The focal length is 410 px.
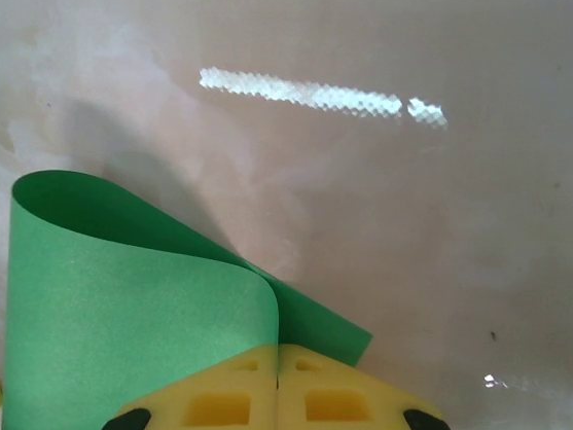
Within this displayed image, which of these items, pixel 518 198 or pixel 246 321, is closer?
pixel 518 198

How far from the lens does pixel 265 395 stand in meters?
0.068

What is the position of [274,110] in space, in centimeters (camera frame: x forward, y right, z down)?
(7.6, -0.2, -2.0)

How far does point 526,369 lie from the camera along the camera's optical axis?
73mm

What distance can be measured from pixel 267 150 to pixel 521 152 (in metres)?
0.043

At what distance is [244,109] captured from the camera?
0.258 ft

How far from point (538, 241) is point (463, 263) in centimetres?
1.2

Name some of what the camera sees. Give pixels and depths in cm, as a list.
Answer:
- sheet (133, 311): 9.9 cm

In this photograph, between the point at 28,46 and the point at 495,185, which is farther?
the point at 28,46

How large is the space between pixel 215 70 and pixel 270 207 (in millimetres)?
29

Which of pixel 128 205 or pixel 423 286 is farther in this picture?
pixel 128 205

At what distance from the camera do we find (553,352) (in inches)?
2.76

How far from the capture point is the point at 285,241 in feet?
0.280

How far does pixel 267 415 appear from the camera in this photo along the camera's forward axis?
0.205 feet

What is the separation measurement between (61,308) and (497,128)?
10.5 cm

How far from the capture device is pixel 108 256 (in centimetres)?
9.4

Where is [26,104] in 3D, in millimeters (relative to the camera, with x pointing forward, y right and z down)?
(104, -69, -29)

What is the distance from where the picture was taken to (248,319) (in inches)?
3.63
